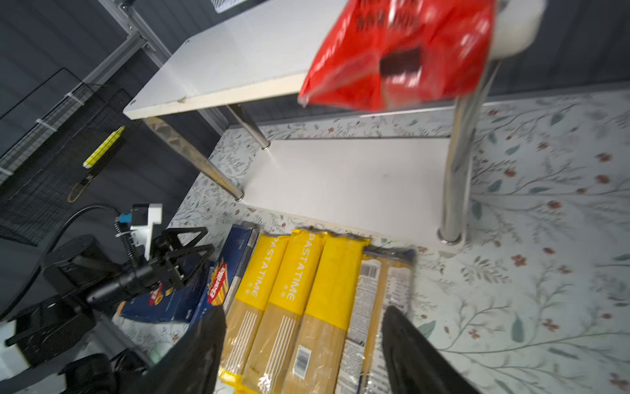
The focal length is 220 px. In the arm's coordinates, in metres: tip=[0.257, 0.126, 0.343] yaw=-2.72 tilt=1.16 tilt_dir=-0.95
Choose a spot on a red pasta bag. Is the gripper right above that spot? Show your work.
Red pasta bag: pixel (403, 52)
Spot straight below the gripper: (390, 354)
Gap right in the image ~ 0.066 m
Gap up in the image ~ 0.084 m
Image right, in the arm's axes = (cos(yaw), sin(yaw)) = (cos(-2.72), sin(-2.72)) = (-0.912, -0.409)
Image up, in the arm's axes = (-sin(yaw), cos(yaw)) = (0.409, -0.912)
Move = gap right * image right + gap up * image up = 0.066 * (-0.912, -0.409) + 0.084 * (0.409, -0.912) = (-0.026, -0.104) m
Goal = tip + move = (0.257, 0.126) + (-0.026, -0.104) = (0.231, 0.022) m
Distance to move = sqrt((-0.026)**2 + (-0.104)**2) = 0.107 m
Lined up (within 0.02 m)? 0.107 >= 0.02, so no
